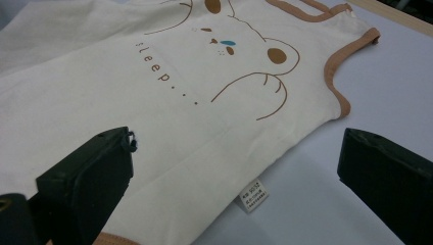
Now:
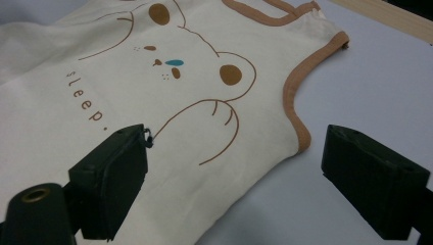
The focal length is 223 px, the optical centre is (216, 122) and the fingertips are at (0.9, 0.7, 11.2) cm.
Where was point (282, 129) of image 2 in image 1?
[326, 98]
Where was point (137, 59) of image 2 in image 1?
[196, 37]
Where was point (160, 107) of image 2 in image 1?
[219, 75]
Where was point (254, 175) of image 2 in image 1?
[304, 130]
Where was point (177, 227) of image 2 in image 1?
[242, 163]
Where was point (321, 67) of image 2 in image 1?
[355, 56]
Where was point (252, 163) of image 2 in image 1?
[302, 122]
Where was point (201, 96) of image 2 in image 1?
[253, 70]
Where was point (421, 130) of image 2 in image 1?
out of view
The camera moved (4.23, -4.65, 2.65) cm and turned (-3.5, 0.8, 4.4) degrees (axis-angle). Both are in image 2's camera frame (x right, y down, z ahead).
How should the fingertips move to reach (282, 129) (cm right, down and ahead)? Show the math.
In image 1: (326, 98)
Lens distortion: small
Corrected for the turn = (326, 98) rotated by (3.5, -0.8, -4.4) degrees = (321, 76)
Parallax in y = 76 - 129 = -53 px
Pixels from centre = 76 - 122 = -46 px
Depth = (focal length * move down - pixels from centre * move ahead) / parallax = (223 * (-4.65) - (-46) * 2.65) / (-53) = (-1036.95 - (-121.9)) / (-53) = -915.05 / (-53) = 17.3 cm
Right of the camera = (x - centre x) * depth / focal length = (282 - 216) * 17.3 / 223 = 5.1 cm
Down from the camera = (y - centre y) * depth / focal length = (129 - 122) * 17.3 / 223 = 0.5 cm
From the fingertips = (right, down, depth) - fingertips = (5.1, 0.5, 17.3) - (0.9, 0.7, 11.2) = (4.2, -0.2, 6.1) cm
If I closed now, would that point be between the fingertips? no
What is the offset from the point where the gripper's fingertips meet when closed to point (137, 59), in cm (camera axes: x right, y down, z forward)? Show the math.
In image 1: (196, 37)
Lens distortion: small
Corrected for the turn = (196, 37) rotated by (3.5, -0.8, -4.4) degrees = (185, 23)
Parallax in x = 185 - 137 = 48 px
Pixels from centre = 185 - 216 = -31 px
Depth = (focal length * move right - pixels from centre * move ahead) / parallax = (223 * 4.23 - (-31) * 2.65) / 48 = (943.29 - (-82.15)) / 48 = 1025.44 / 48 = 21.4 cm
Right of the camera = (x - centre x) * depth / focal length = (137 - 216) * 21.4 / 223 = -7.6 cm
Down from the camera = (y - centre y) * depth / focal length = (59 - 122) * 21.4 / 223 = -6.0 cm
From the fingertips = (right, down, depth) - fingertips = (-7.6, -6.0, 21.4) - (0.9, 0.7, 11.2) = (-8.5, -6.7, 10.2) cm
If I closed now, would that point be between the fingertips? no
